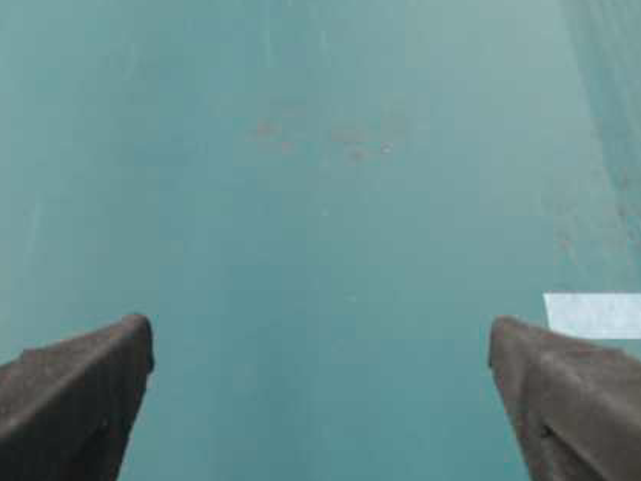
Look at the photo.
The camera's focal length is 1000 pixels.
What distance is the surface at [111, 413] from the camera at?
0.13 m
What distance is there between the surface at [399, 463] and the surface at [385, 383]?
0.03 m
Report the depth value at the surface at [399, 463].
0.28 m
Report the point-to-point distance between the surface at [305, 321] and the surface at [77, 147].
0.11 m
How do the surface at [147, 10] and the surface at [107, 381] compare, which is closer to the camera?
the surface at [107, 381]
What's the depth of the surface at [385, 383] in this frame?
0.30 m
